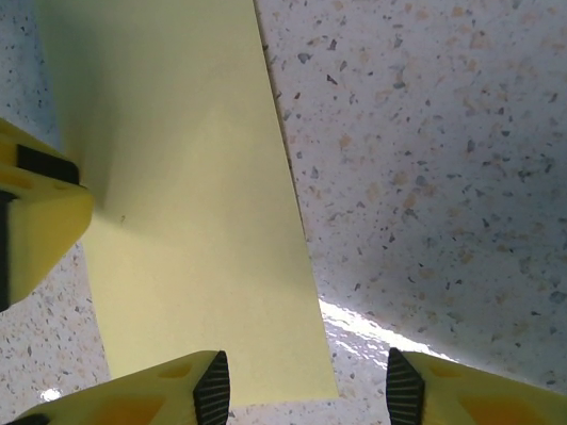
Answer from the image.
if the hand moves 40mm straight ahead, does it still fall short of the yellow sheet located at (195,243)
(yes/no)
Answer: yes
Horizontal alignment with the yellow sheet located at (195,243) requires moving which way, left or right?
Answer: The yellow sheet located at (195,243)? left.
